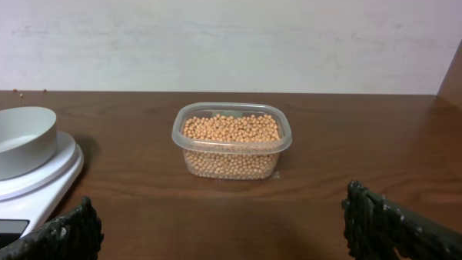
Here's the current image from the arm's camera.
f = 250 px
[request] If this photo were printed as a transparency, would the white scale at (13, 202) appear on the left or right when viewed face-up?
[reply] Left
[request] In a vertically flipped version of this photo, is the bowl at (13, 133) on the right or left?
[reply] Left
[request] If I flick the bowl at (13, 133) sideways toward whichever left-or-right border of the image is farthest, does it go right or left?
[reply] Right
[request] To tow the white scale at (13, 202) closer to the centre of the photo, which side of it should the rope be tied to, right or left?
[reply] Right
